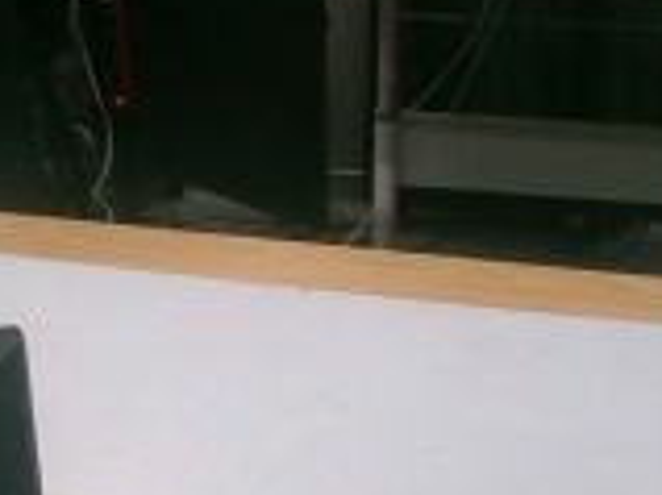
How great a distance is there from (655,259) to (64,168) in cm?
130.7

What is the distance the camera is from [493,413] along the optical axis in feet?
1.133

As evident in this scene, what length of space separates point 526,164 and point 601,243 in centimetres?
39.1

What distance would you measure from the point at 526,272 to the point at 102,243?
0.810 ft

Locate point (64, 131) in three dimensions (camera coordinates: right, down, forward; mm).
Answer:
(-585, -254, 2010)

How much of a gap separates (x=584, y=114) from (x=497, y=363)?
1818mm

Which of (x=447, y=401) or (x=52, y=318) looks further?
(x=52, y=318)

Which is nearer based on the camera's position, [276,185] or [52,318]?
[52,318]

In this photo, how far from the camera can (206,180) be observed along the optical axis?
7.639 feet

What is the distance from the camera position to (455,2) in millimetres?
2067

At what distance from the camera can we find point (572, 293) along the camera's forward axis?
0.482 m

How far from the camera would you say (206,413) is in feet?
1.135

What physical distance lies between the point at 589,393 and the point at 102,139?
6.431 feet

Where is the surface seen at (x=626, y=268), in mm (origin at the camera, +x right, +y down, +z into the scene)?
(648, 48, 1986)

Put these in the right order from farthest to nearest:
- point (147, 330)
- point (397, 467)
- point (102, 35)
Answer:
point (102, 35), point (147, 330), point (397, 467)

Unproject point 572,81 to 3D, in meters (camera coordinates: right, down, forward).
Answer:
(0.546, -0.374, 2.074)

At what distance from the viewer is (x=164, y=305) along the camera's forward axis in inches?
16.97

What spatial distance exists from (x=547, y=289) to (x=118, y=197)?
5.982 ft

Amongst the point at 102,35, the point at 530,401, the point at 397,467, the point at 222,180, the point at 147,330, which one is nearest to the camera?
the point at 397,467

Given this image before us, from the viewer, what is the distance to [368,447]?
1.066ft

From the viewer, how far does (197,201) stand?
7.492 ft

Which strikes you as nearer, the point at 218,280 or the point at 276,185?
the point at 218,280

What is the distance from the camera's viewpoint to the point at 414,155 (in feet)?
6.239
